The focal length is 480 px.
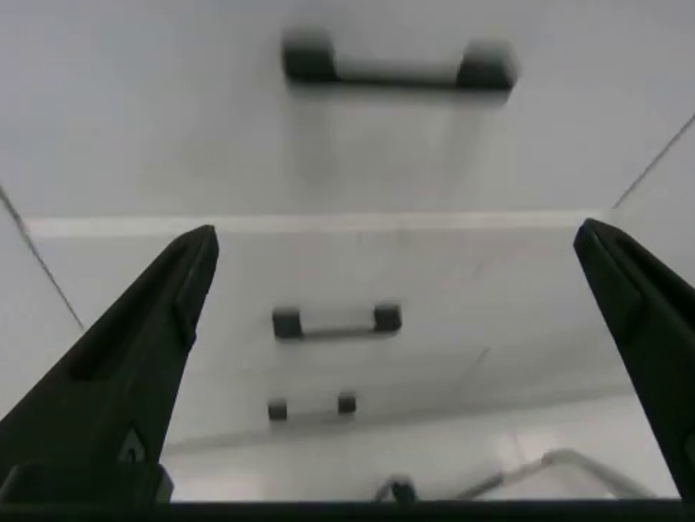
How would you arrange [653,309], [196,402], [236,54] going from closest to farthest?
[653,309] → [236,54] → [196,402]

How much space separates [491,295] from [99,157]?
293mm

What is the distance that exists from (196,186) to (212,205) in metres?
0.015

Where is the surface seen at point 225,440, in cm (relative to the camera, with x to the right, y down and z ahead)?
(-13.1, 19.2, 50.9)

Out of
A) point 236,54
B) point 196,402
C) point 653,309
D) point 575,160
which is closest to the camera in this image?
point 653,309

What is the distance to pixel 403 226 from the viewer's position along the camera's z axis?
299mm

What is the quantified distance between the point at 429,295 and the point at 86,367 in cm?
30.0

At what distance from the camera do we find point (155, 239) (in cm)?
26.9

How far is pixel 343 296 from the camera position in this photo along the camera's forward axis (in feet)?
1.125

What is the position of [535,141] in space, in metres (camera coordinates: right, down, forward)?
(0.107, -0.068, 0.267)

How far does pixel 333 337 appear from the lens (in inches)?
15.13

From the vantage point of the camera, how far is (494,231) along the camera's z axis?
1.052 feet

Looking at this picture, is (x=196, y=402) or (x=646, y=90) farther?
(x=196, y=402)

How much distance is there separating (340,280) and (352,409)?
0.241 metres

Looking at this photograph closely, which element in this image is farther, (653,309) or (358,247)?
(358,247)

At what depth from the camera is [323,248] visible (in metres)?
0.301

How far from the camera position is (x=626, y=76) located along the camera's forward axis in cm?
24.3

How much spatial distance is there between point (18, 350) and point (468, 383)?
0.426 m

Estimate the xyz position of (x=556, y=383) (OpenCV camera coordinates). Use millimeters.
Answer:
(279, 164, 617)

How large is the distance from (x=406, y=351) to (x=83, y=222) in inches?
11.17

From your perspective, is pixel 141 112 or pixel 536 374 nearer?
pixel 141 112

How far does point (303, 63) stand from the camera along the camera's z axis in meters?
0.203

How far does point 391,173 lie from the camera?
10.40 inches
